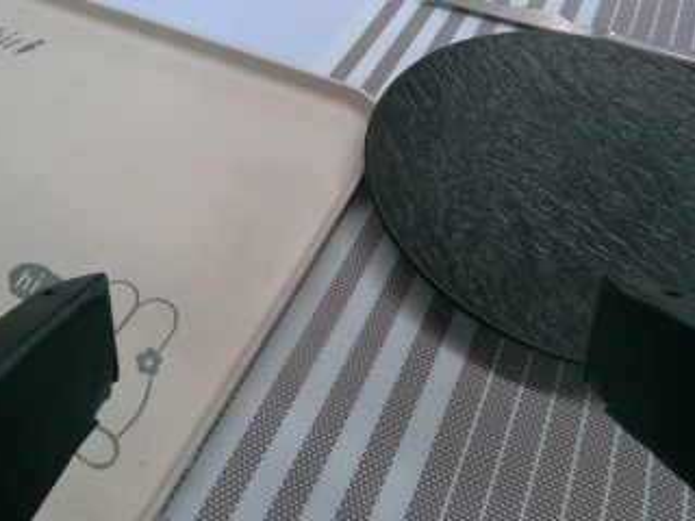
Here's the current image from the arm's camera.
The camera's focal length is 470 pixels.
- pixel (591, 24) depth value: 13.4 in
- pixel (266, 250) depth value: 9.2 in
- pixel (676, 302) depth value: 3.2 in
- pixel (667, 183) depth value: 9.9 in
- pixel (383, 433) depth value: 7.6 in
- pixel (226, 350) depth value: 8.1 in
